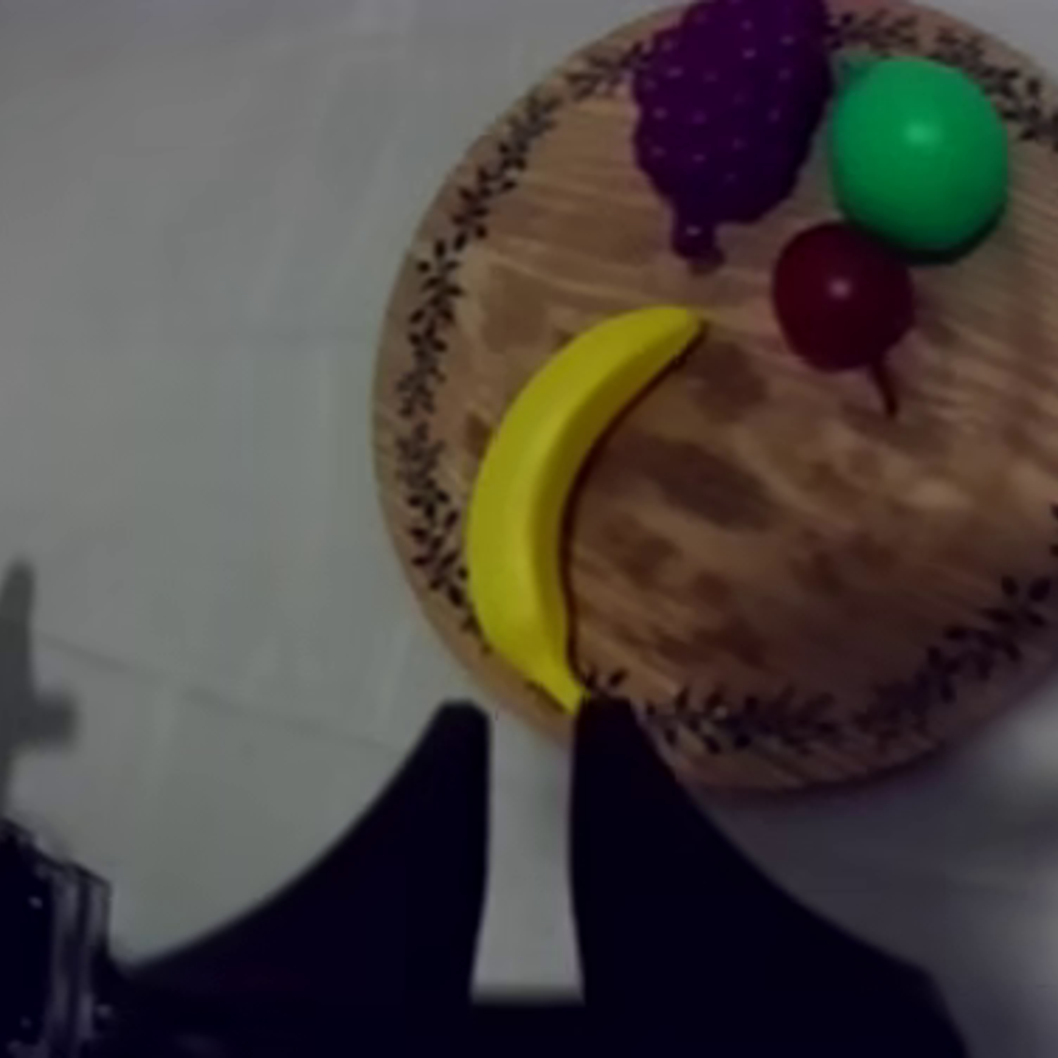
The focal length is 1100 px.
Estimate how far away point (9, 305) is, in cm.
60.3
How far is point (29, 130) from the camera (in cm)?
64.0
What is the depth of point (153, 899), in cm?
46.7
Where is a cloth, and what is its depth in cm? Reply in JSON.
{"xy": [18, 339], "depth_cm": 59.1}
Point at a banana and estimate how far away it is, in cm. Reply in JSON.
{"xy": [538, 479], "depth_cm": 38.1}
